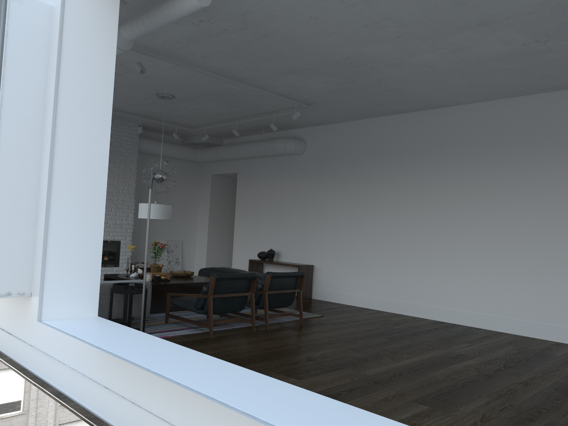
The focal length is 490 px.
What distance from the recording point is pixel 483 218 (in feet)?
22.8

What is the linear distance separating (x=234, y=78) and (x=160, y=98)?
1.70 metres

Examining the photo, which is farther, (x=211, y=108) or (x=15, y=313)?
(x=211, y=108)

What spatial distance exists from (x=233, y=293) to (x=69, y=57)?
3.35 metres

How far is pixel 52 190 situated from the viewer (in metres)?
2.92

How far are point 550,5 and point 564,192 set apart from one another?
290cm

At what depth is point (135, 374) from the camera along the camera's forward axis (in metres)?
2.76

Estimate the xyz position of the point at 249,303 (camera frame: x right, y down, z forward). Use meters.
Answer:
(-0.44, 1.15, 6.25)

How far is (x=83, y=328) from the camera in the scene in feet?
8.99

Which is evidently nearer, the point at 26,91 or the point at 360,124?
the point at 26,91

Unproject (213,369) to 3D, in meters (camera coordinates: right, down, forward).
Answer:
(-0.30, 0.66, 2.09)

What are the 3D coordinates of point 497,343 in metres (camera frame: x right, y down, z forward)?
(2.56, 1.57, 5.89)

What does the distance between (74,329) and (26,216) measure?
1617mm

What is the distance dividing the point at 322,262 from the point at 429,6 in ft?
17.8

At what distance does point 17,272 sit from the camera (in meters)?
3.86

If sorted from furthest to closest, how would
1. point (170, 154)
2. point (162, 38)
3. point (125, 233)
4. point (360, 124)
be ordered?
1. point (170, 154)
2. point (125, 233)
3. point (360, 124)
4. point (162, 38)

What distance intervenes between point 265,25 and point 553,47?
9.67ft

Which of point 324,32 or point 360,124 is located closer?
point 324,32

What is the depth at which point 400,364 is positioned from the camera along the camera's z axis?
4680mm

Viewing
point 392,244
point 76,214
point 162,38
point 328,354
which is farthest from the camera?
point 392,244

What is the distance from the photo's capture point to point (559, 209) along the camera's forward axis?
20.7 feet

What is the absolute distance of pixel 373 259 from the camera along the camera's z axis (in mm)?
8206

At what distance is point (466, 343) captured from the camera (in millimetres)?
5827
